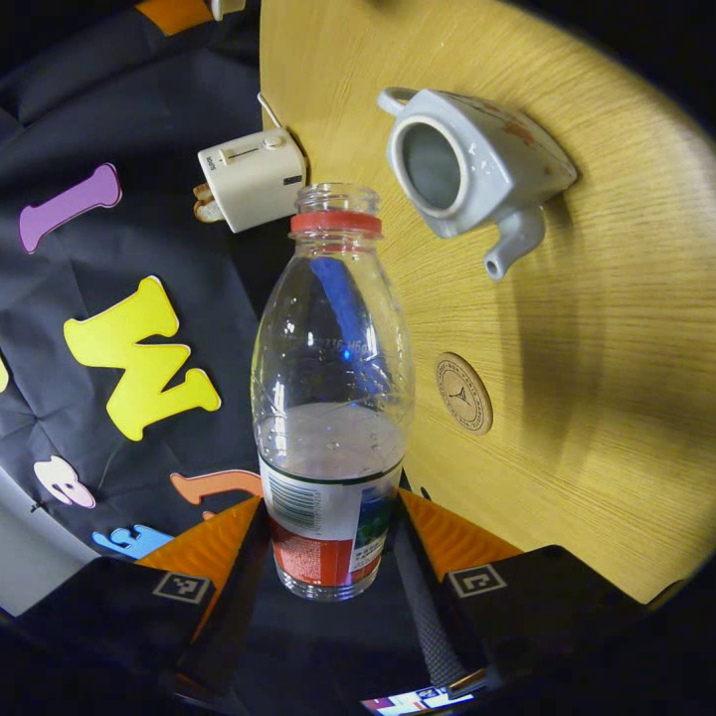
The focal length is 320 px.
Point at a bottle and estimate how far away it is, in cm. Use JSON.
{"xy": [330, 386], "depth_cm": 9.5}
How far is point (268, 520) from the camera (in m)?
0.131
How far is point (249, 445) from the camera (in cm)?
66.4
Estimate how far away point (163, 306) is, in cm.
57.0
